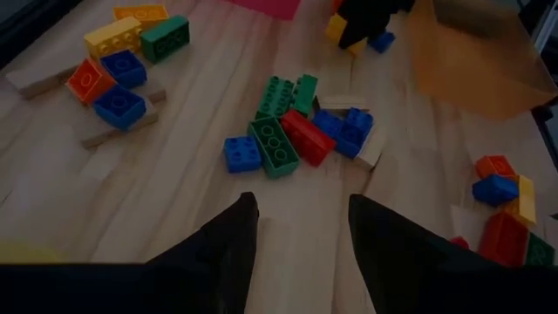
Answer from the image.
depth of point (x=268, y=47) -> 16.4in
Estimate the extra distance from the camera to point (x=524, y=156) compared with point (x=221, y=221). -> 13.5in
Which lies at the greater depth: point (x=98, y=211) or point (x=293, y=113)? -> point (x=293, y=113)
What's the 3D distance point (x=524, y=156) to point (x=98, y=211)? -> 22.0in
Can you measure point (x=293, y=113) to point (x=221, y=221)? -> 9.8in
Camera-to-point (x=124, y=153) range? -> 11.0in
